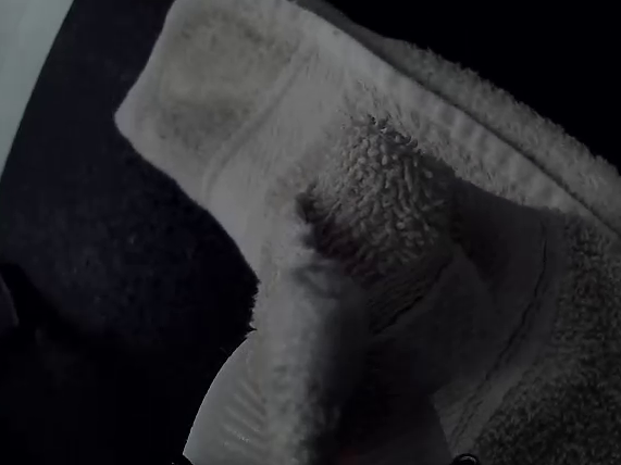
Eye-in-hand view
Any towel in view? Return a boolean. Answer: true
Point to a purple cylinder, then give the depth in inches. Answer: No purple cylinder in view, so I can't say.
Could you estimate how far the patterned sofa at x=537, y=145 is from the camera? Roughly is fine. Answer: I can't tell, because I don't see any patterned sofa.
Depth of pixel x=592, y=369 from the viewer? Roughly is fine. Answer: 5 inches
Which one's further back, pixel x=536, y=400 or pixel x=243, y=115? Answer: pixel x=243, y=115
